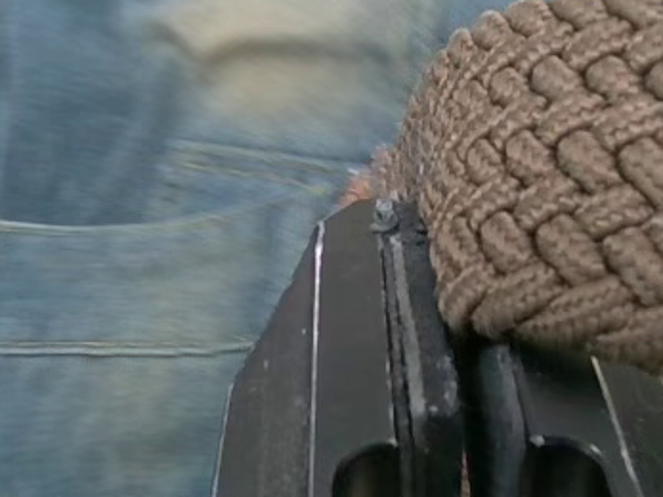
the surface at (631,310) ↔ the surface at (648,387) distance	0.7 cm
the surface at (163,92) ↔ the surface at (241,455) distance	21.8 cm
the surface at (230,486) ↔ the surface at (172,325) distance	15.8 cm
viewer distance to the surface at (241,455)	6.2 cm
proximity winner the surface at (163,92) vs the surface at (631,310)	The surface at (631,310)
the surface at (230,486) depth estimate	6.1 cm
